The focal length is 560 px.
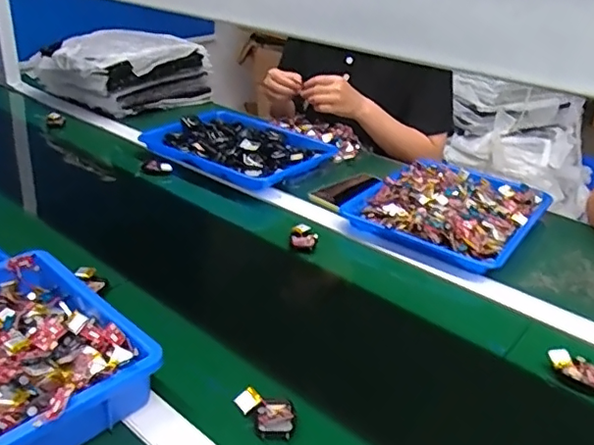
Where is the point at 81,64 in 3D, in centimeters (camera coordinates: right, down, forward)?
(-44.8, -33.1, 114.3)

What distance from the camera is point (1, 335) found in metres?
0.534

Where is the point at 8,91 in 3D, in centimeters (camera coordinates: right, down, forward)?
(-73.3, -33.4, 138.5)

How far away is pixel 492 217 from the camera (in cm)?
86.0

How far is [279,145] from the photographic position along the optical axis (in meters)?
1.031

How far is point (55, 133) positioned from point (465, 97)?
101.9 cm

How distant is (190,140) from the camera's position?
3.595 ft

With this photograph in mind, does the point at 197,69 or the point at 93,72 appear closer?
the point at 93,72

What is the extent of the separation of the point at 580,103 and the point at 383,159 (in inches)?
35.99

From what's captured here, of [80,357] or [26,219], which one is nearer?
[80,357]

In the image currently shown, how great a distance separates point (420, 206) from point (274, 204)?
235 mm

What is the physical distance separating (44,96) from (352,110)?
0.741 metres

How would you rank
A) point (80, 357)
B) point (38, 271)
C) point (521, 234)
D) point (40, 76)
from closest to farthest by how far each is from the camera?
point (80, 357)
point (38, 271)
point (521, 234)
point (40, 76)

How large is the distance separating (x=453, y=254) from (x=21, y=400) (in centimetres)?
54.9

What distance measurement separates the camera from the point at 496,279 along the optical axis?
0.769 metres

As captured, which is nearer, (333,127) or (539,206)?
(539,206)

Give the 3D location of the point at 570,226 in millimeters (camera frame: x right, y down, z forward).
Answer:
(444, 6, 939)

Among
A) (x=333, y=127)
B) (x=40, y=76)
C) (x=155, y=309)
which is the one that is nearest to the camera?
(x=155, y=309)

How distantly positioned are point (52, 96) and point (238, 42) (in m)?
1.214

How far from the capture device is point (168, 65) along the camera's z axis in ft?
4.088

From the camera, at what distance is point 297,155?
1023mm

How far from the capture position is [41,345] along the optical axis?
20.20 inches

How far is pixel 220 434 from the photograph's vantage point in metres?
0.516
